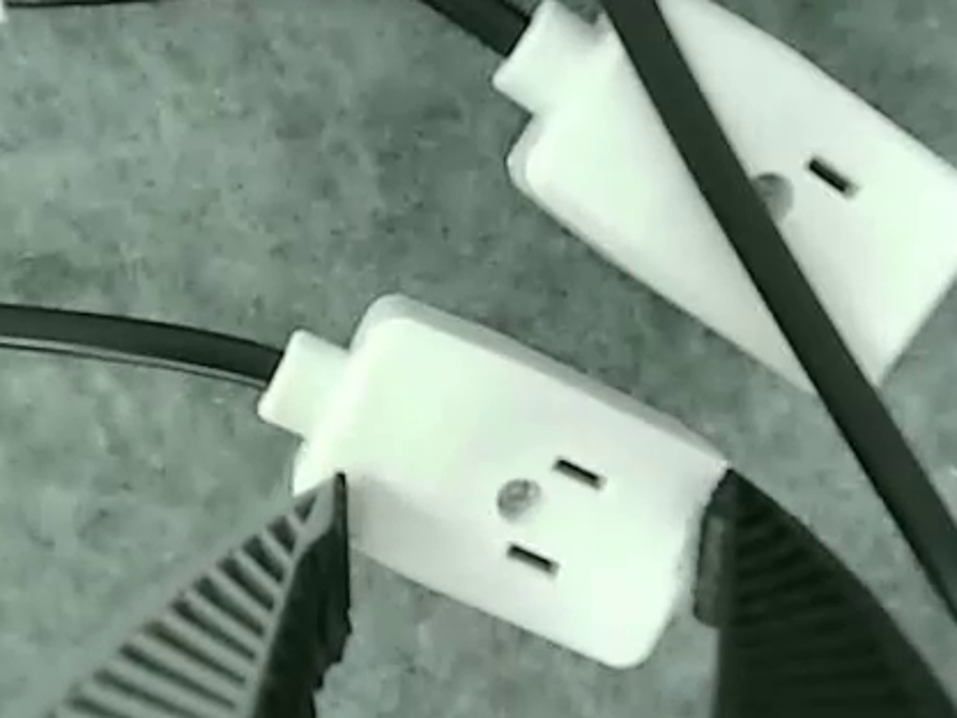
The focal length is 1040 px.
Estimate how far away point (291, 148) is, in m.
0.125
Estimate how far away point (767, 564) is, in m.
0.105
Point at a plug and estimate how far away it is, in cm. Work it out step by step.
Position in the image: (516, 486)
Endpoints: (428, 585), (541, 355)
Span in the image = sqrt((541 - 428)^2 + (585 - 355)^2) = 256 px
Actual span: about 2.9 cm
Distance from the camera = focal length * actual span / span in the image = 1040 * 2.9 / 256 = 11.8 cm
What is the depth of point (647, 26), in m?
0.107
